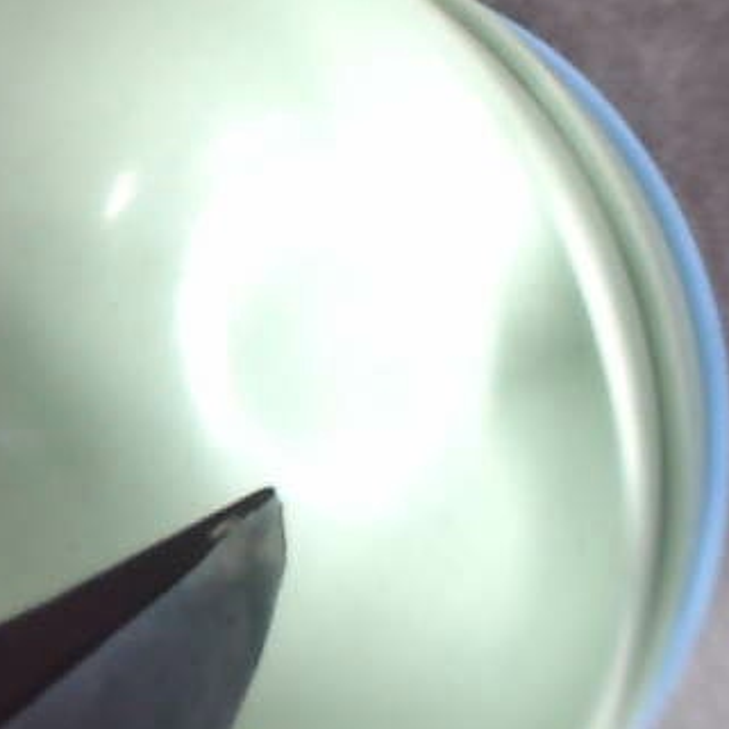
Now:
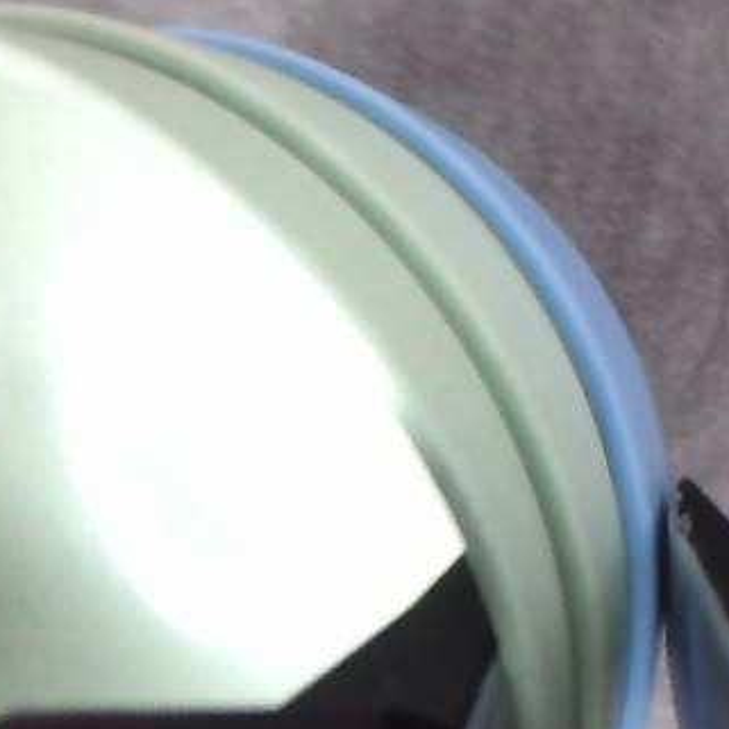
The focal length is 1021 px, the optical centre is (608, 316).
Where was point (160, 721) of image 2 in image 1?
on the gripper
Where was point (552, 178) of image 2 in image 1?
hidden
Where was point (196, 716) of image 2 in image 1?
on the gripper
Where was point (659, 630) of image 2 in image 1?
on the gripper
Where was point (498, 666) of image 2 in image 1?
on the gripper
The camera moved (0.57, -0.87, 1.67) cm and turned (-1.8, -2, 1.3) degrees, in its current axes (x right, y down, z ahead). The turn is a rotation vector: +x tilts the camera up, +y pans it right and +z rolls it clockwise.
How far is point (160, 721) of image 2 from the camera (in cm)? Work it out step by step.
In image 1: it moves with the camera, so can't triangulate
Depth ≈ 5.8 cm
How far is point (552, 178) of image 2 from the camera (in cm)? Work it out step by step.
In image 1: hidden, so can't triangulate
Depth ≈ 18.4 cm
